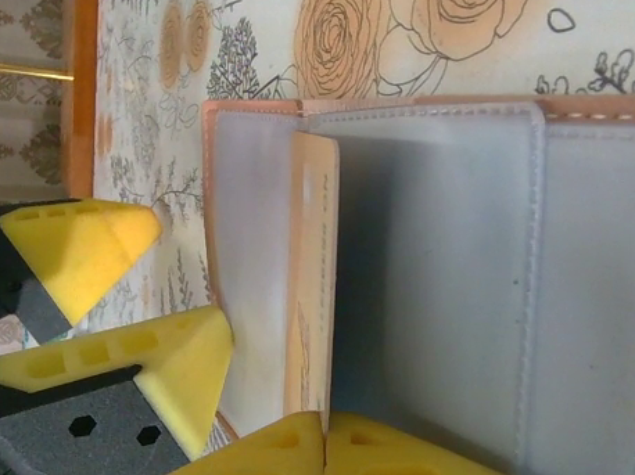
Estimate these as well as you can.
Say the depth of the card holder at [452, 290]. (Unit: inches)
3.3 inches.

whether point [104, 456] is farther from the viewer than point [445, 370]
Yes or no?
Yes.

Which has more distance from the camera: point [60, 216] or point [107, 411]?
Point [60, 216].

